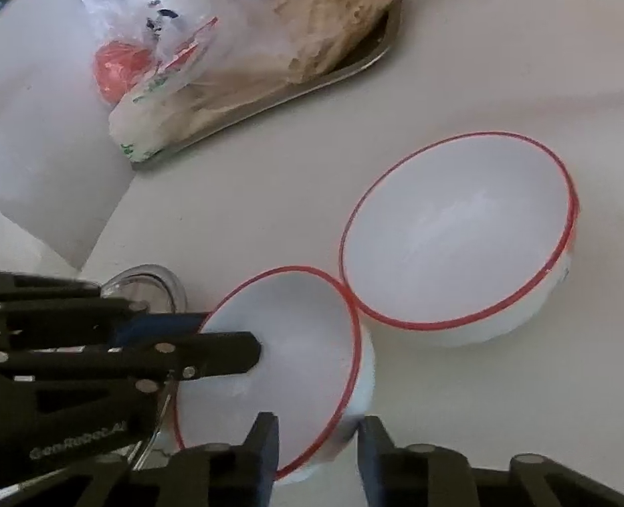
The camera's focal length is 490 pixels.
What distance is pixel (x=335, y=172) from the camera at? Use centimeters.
29.4 centimeters

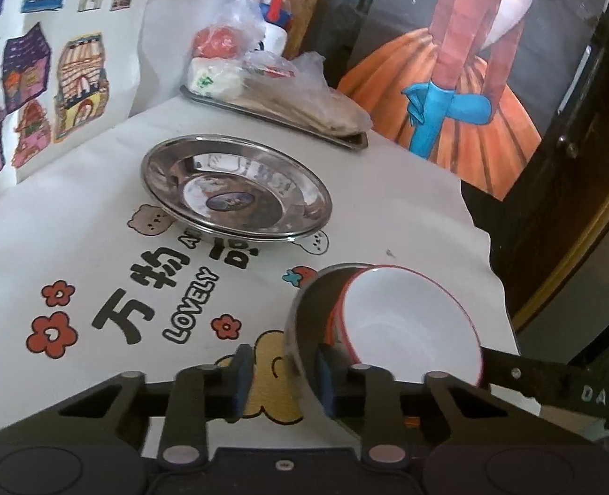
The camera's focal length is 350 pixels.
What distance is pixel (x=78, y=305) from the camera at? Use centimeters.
18.0 centimeters

